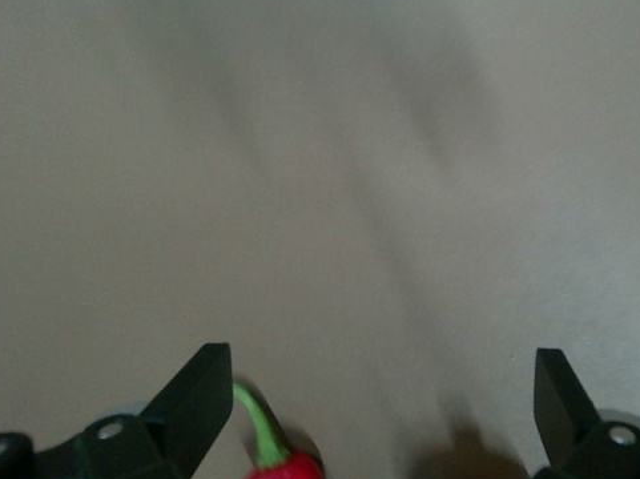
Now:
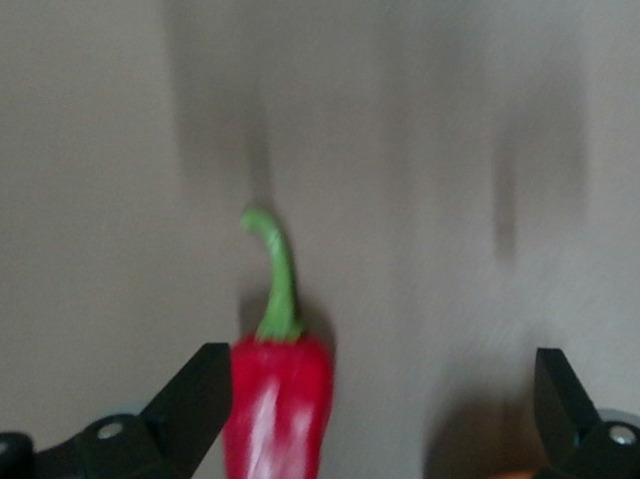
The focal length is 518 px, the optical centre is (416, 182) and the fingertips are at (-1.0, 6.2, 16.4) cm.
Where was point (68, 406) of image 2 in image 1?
out of view
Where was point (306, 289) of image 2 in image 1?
[285, 423]
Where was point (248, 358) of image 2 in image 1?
out of view
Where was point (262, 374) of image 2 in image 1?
out of view
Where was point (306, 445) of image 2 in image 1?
out of view
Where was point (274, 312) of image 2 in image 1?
[264, 448]
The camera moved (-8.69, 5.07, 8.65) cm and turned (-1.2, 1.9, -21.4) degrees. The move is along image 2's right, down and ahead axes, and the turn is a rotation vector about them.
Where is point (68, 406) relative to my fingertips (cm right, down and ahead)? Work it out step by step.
In image 1: out of view, so can't triangulate
Depth ≈ 23.4 cm
Right of the camera ≈ -15.9 cm
Down from the camera ≈ 10.3 cm
From the fingertips = (right, down, depth) − fingertips = (-15.9, 10.3, 23.4) − (-1.0, 6.2, 16.4) = (-14.9, 4.1, 7.0) cm
If I closed now, would that point be between the fingertips? no
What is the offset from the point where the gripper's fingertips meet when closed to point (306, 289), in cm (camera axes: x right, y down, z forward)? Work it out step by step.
In image 1: (285, 423)
Lens distortion: small
Corrected for the turn = (285, 423) rotated by (1.2, -1.9, 21.4) degrees = (191, 345)
Parallax in x = 191 − 306 = -115 px
Pixels from centre = 191 − 416 = -225 px
Depth = (focal length × move right − pixels from centre × move ahead) / parallax = (518 × (-8.69) − (-225) × 8.65) / (-115) = (-4501.42 − (-1946.25)) / (-115) = -2555.17 / (-115) = 22.2 cm
Right of the camera = (x − centre x) × depth / focal length = (306 − 416) × 22.2 / 518 = -4.7 cm
Down from the camera = (y − centre y) × depth / focal length = (289 − 182) × 22.2 / 518 = 4.6 cm
From the fingertips = (right, down, depth) − fingertips = (-4.7, 4.6, 22.2) − (-1.0, 6.2, 16.4) = (-3.7, -1.6, 5.8) cm
If I closed now, would that point be between the fingertips? no
